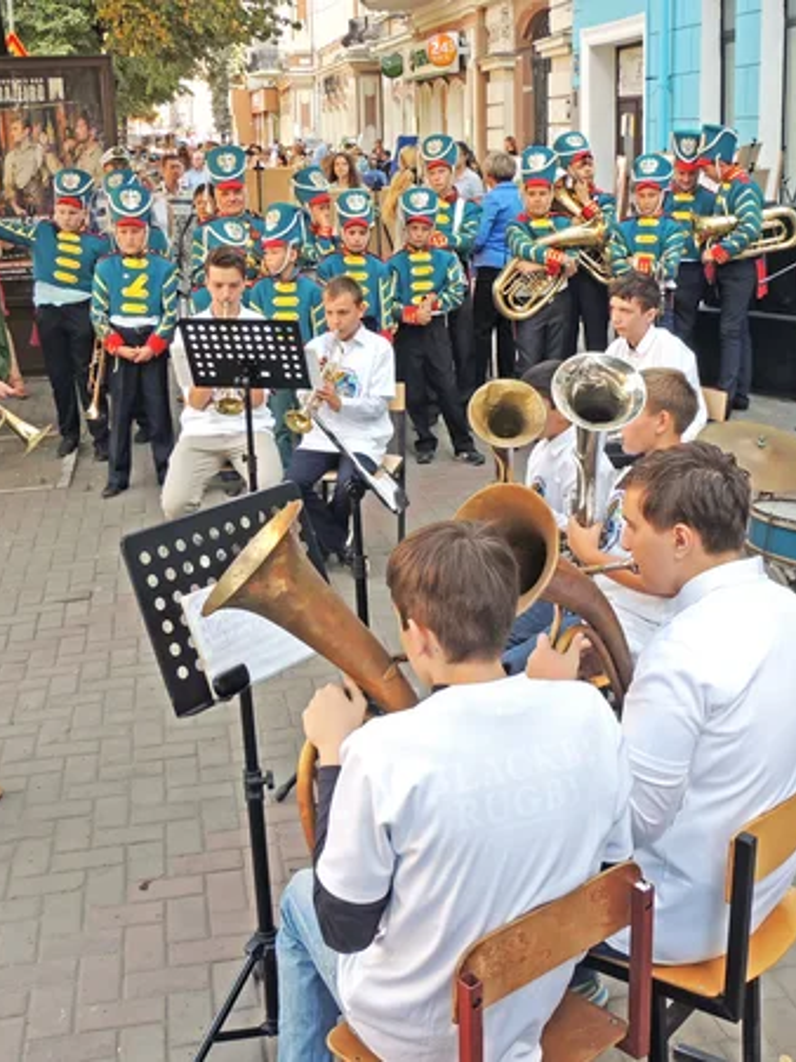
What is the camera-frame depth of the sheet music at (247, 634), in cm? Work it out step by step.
Edges: (181, 599), (291, 667)
Real size parallel to the image plane ≈ 32.2 cm
Size in the image = √((291 - 181)² + (667 - 599)²) = 129 px
Focal length ≈ 1300 px
Distance = focal length × real size / size in the image = 1300 × 32.2 / 129 = 324.5 cm
